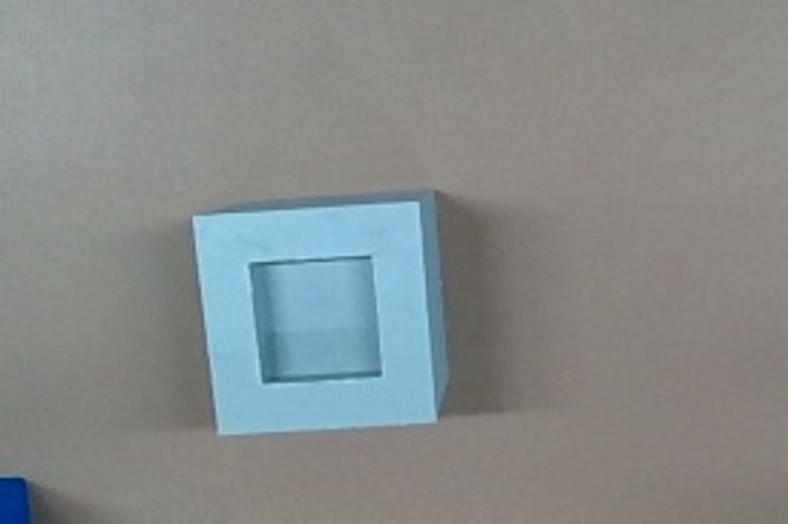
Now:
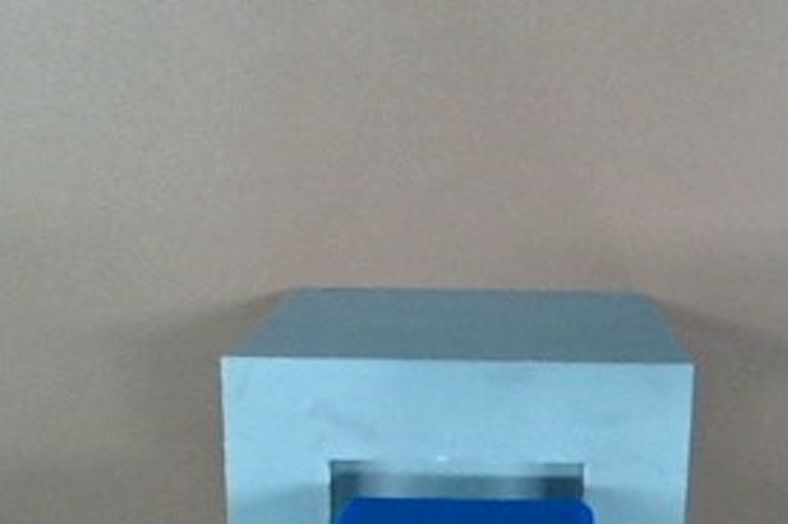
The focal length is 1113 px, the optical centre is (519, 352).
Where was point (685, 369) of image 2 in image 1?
[415, 203]
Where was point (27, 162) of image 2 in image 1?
[90, 144]
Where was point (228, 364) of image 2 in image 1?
[194, 219]
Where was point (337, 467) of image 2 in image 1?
[252, 267]
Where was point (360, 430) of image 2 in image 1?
[260, 246]
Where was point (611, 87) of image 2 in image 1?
[402, 74]
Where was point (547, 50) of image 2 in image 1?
[365, 57]
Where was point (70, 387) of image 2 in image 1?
[121, 268]
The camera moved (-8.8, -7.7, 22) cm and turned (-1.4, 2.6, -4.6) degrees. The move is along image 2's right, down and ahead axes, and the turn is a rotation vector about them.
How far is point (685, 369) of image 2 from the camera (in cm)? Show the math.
In image 1: (415, 203)
Lens distortion: small
With the camera's turn undone = (415, 203) rotated by (1.4, -2.6, 4.6) degrees = (377, 164)
Shift in x = 377 - 685 = -308 px
Pixels from centre = 377 - 519 = -142 px
Depth = (focal length · move right - pixels from centre · move ahead) / shift = (1113 · (-8.8) - (-142) · 22) / (-308) = (-9794.4 - (-3124)) / (-308) = -6670.4 / (-308) = 21.7 cm
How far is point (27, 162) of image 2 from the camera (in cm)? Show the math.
In image 1: (90, 144)
Lens distortion: small
With the camera's turn undone = (90, 144) rotated by (1.4, -2.6, 4.6) degrees = (48, 75)
Shift in y = 75 - 162 = -87 px
Pixels from centre = 75 - 352 = -277 px
Depth = (focal length · move down - pixels from centre · move ahead) / shift = (1113 · (-7.7) - (-277) · 22) / (-87) = (-8570.1 - (-6094)) / (-87) = -2476.1 / (-87) = 28.5 cm
